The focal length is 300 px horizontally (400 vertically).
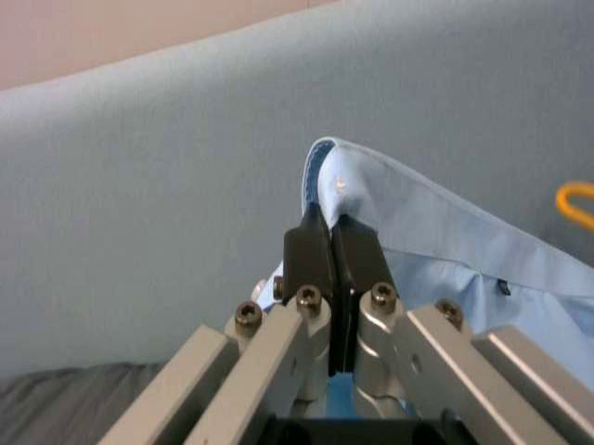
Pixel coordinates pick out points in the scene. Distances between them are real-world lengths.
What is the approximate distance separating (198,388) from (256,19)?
0.500m

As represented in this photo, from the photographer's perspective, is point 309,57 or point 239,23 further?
point 239,23

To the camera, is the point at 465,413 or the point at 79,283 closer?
the point at 465,413

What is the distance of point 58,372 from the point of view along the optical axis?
58.5 centimetres

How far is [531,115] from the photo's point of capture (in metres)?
0.409

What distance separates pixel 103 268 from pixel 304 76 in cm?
40.7

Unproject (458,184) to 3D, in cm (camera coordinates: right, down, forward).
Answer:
(24.4, -4.5, 44.7)

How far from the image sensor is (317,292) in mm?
96

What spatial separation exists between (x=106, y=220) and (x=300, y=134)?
0.321m

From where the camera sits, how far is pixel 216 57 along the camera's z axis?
0.410 meters

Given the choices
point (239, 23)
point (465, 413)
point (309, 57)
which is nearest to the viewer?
point (465, 413)

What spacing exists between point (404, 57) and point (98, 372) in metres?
0.642

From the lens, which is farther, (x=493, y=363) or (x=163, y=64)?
(x=163, y=64)

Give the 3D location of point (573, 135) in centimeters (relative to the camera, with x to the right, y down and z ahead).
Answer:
(38.6, -9.3, 41.8)

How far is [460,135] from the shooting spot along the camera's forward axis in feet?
1.380

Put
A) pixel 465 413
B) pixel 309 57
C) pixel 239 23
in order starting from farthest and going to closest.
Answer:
pixel 239 23, pixel 309 57, pixel 465 413

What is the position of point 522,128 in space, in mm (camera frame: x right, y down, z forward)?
(314, -100, 416)

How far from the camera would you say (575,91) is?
15.68 inches

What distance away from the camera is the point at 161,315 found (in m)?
0.542

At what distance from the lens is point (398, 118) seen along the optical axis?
16.25 inches

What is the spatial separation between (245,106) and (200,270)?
0.221 metres

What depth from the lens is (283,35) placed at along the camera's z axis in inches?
15.85

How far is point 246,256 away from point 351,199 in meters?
0.383
